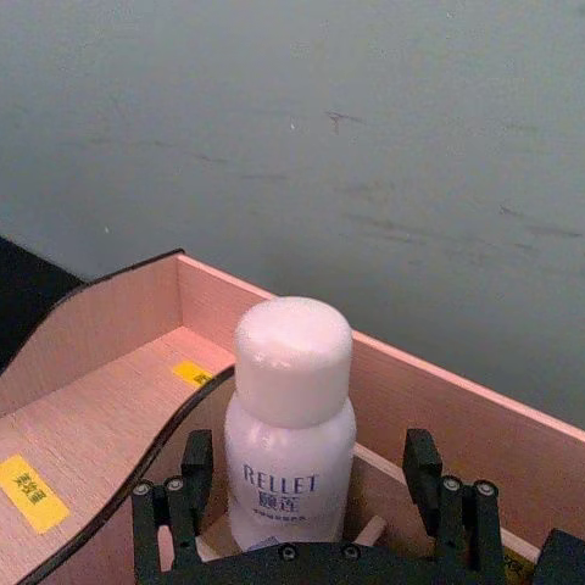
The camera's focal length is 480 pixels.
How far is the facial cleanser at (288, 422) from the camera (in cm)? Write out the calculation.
True size ≈ 4.2 cm
Edge pixels: (225, 425), (355, 419)
Size in the image = √((355 - 225)² + (425 - 419)²) = 130 px
Depth = focal length · true size / size in the image = 480 · 4.2 / 130 = 15.5 cm
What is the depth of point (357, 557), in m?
0.102
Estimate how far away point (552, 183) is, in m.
0.232
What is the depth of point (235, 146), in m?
0.348
